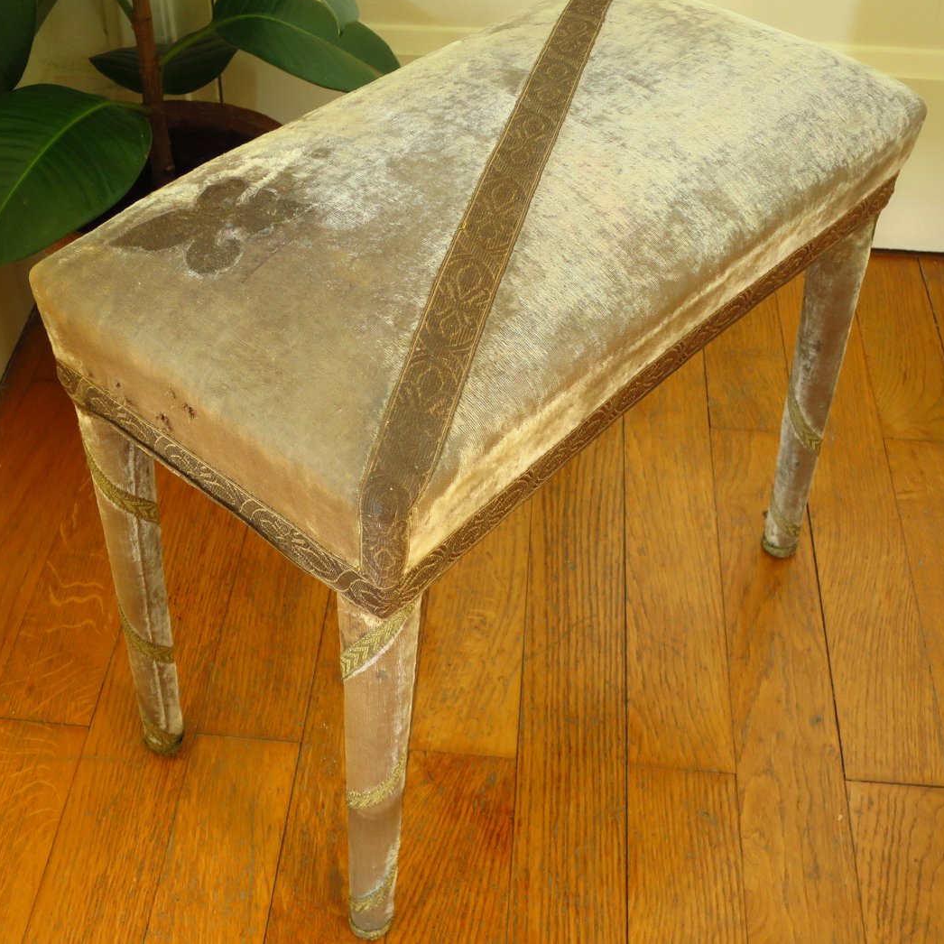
Question: How far off is the tapered stool leg at (137,575) from the diagonal gold ribbon at (468,289) (meters)? Digits only.
Answer: 0.36

Question: Camera distance of the tapered stool leg at (137,575) (meters)? Digits only.
Answer: 1.32

Question: What's the distance from my viewpoint to the surface at (917,725) (meters)? Digits only.
Answer: 1.51

Question: Are the camera and the hardwood plank at (869,593) separated by more than 0.85 meters?
Answer: yep

Question: What's the straight distance from the hardwood plank at (869,593) over to the surface at (57,208) (meters)? Digits only.
Answer: 0.77

Question: Depth estimate for the diagonal gold ribbon at (468,289), please. Answer in meters. Digits only.
Answer: 1.12

Question: The surface at (709,430) or the surface at (595,298), farther from camera?
Answer: surface at (709,430)

